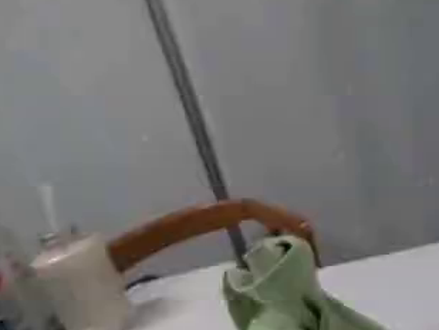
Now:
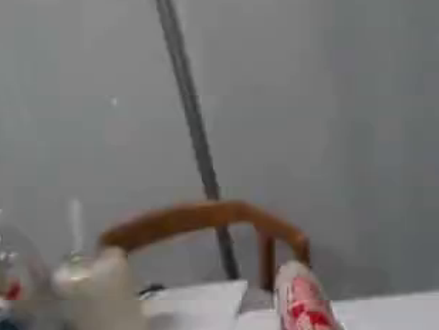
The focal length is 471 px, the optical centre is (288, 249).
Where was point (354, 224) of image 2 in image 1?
[368, 216]
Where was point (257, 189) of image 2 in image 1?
[267, 190]
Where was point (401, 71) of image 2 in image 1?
[399, 54]
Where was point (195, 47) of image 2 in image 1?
[192, 55]
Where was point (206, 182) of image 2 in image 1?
[214, 182]
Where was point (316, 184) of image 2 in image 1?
[324, 179]
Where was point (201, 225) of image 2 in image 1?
[211, 227]
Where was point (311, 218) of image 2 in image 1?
[324, 214]
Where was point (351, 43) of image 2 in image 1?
[345, 32]
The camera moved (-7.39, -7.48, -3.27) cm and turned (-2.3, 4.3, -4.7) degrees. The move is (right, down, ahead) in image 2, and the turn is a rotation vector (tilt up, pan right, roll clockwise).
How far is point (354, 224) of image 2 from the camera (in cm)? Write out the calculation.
In image 1: (368, 216)
Lens distortion: small
Without the rotation = (368, 216) rotated by (2.3, -4.3, 4.7) degrees = (335, 203)
Disparity in y = 203 − 224 = -21 px
Pixels from centre = 203 − 249 = -46 px
Depth = (focal length × move down − pixels from centre × move ahead) ÷ disparity = (471 × (-7.48) − (-46) × (-3.27)) ÷ (-21) = (-3523.08 − 150.42) ÷ (-21) = -3673.5 ÷ (-21) = 174.9 cm
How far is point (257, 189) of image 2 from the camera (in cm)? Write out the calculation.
In image 1: (267, 190)
Lens distortion: small
Without the rotation = (267, 190) rotated by (2.3, -4.3, 4.7) degrees = (237, 167)
Disparity in y = 167 − 189 = -22 px
Pixels from centre = 167 − 249 = -82 px
Depth = (focal length × move down − pixels from centre × move ahead) ÷ disparity = (471 × (-7.48) − (-82) × (-3.27)) ÷ (-22) = (-3523.08 − 268.14) ÷ (-22) = -3791.22 ÷ (-22) = 172.3 cm
